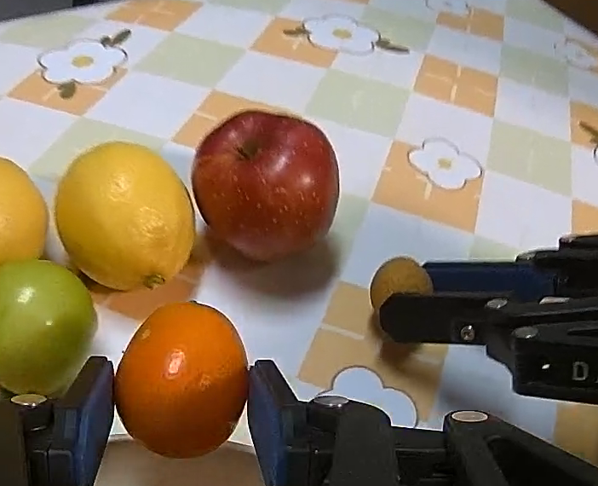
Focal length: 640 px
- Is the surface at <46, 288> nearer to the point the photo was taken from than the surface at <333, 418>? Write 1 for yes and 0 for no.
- 0
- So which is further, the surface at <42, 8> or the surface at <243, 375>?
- the surface at <42, 8>
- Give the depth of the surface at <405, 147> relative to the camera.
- 0.355 m
